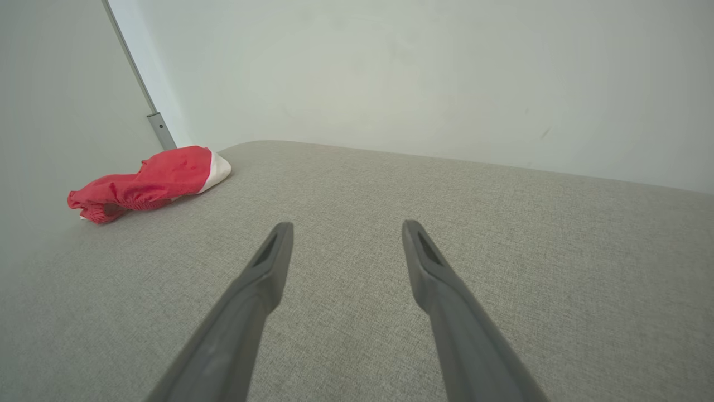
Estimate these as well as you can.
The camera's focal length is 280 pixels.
Q1. Could you figure out which of pixel (470, 212) and the garment at (151, 178) is farther away?
a: pixel (470, 212) b: the garment at (151, 178)
A1. b

Q2. Give me the range from the camera to pixel (100, 244).
a: 12.1 inches b: 6.7 inches
A2. a

Q3. From the camera, how far is pixel (104, 386)?
a: 58.6 inches b: 13.8 inches c: 6.7 inches d: 28.5 inches
A3. c

Q4. Does pixel (217, 104) fall at a range of less than 60 inches from the camera?
a: Yes b: No
A4. a

Q5. Work out whether pixel (637, 248) or pixel (150, 210) is the more distant one.
a: pixel (637, 248) b: pixel (150, 210)
A5. b

